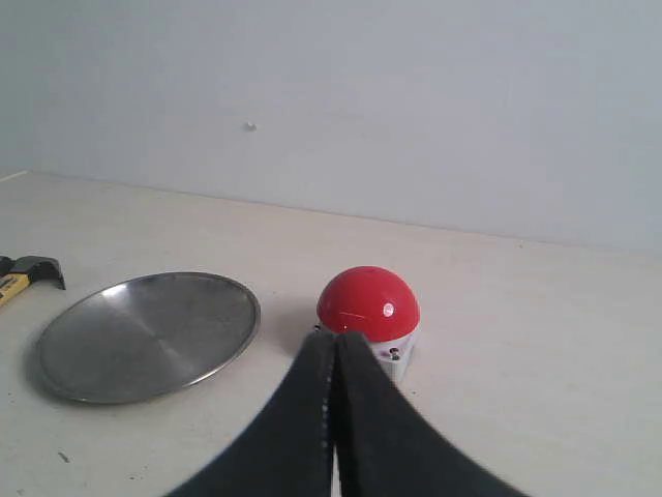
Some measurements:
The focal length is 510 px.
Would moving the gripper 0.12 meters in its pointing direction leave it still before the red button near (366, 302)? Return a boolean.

True

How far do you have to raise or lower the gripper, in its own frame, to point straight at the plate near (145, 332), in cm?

19.7 centimeters down.

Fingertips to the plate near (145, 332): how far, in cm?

About 43.0 centimeters.

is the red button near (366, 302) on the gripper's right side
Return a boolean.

True

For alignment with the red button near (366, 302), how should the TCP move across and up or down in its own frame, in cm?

3.2 centimeters right / 13.4 centimeters down.

